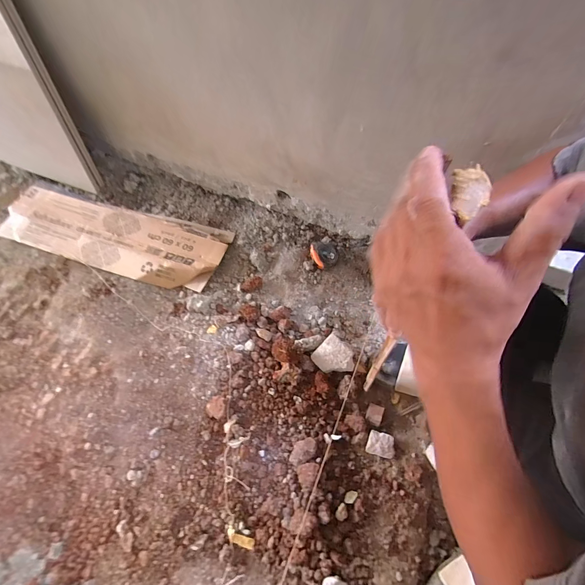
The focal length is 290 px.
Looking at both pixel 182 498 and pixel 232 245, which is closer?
pixel 182 498

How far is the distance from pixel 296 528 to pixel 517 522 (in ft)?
1.327

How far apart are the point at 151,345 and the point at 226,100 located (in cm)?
54.0

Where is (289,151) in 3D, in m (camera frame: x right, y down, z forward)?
(-0.006, -0.299, 0.614)

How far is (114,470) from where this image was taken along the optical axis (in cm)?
54.3

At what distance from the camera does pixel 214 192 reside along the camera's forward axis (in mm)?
825

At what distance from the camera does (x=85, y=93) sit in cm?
70.0

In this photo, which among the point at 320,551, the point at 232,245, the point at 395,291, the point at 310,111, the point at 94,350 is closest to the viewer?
the point at 395,291

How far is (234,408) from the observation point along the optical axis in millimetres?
594

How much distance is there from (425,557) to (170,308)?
2.325 feet

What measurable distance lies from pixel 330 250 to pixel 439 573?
2.146 ft

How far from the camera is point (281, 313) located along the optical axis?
2.211 ft

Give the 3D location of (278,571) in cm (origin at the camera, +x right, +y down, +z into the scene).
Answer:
(-2.3, 45.7, 47.4)

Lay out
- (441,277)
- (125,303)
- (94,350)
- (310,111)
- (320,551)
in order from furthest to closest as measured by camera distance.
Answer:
(125,303)
(94,350)
(310,111)
(320,551)
(441,277)

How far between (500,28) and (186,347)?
72.3 centimetres

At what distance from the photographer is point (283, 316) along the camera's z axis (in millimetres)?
672

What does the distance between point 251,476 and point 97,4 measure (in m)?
0.900

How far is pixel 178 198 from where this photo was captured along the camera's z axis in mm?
836

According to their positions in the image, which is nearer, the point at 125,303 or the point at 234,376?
the point at 234,376

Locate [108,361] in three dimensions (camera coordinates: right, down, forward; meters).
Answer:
(-0.398, 0.149, 0.625)

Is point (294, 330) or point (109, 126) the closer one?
point (294, 330)

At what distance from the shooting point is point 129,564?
1.575 ft

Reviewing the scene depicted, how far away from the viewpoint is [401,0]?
33.9cm
